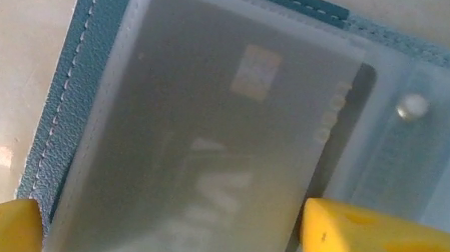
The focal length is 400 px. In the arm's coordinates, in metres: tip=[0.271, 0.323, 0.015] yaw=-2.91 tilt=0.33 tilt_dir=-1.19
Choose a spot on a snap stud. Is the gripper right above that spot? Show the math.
Snap stud: at (413, 108)
Where the gripper would land: (173, 219)
Offset right in the image ≈ 0.057 m
Offset up in the image ≈ 0.026 m
Image right, in the arm's axes = (cos(yaw), sin(yaw)) = (cos(-2.91), sin(-2.91)) = (-0.973, -0.230)
Image up, in the arm's axes = (-sin(yaw), cos(yaw)) = (0.230, -0.973)
Move = offset right × image right + offset up × image up = 0.057 × (-0.973, -0.230) + 0.026 × (0.230, -0.973) = (-0.049, -0.038) m
New position = tip + move = (0.271, 0.323) + (-0.049, -0.038) = (0.222, 0.285) m
Distance to move = √((-0.049)² + (-0.038)²) = 0.062 m
Lined up (within 0.02 m)? 0.062 ≥ 0.02, so no
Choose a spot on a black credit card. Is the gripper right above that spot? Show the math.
Black credit card: at (220, 127)
Where the gripper would land: (173, 219)
Offset right in the image ≈ 0.011 m
Offset up in the image ≈ 0.022 m
Image right, in the arm's axes = (cos(yaw), sin(yaw)) = (cos(-2.91), sin(-2.91)) = (-0.973, -0.230)
Image up, in the arm's axes = (-sin(yaw), cos(yaw)) = (0.230, -0.973)
Move = offset right × image right + offset up × image up = 0.011 × (-0.973, -0.230) + 0.022 × (0.230, -0.973) = (-0.006, -0.024) m
New position = tip + move = (0.271, 0.323) + (-0.006, -0.024) = (0.265, 0.299) m
Distance to move = √((-0.006)² + (-0.024)²) = 0.025 m
Lined up (within 0.02 m)? 0.025 ≥ 0.02, so no
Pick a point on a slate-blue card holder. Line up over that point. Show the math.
Slate-blue card holder: at (82, 62)
Where the gripper would land: (173, 219)
Offset right in the image ≈ -0.021 m
Offset up in the image ≈ 0.037 m
Image right, in the arm's axes = (cos(yaw), sin(yaw)) = (cos(-2.91), sin(-2.91)) = (-0.973, -0.230)
Image up, in the arm's axes = (-sin(yaw), cos(yaw)) = (0.230, -0.973)
Move = offset right × image right + offset up × image up = -0.021 × (-0.973, -0.230) + 0.037 × (0.230, -0.973) = (0.029, -0.031) m
New position = tip + move = (0.271, 0.323) + (0.029, -0.031) = (0.300, 0.292) m
Distance to move = √(0.029² + (-0.031)²) = 0.042 m
Already lined up (within 0.02 m)? 0.042 ≥ 0.02, so no
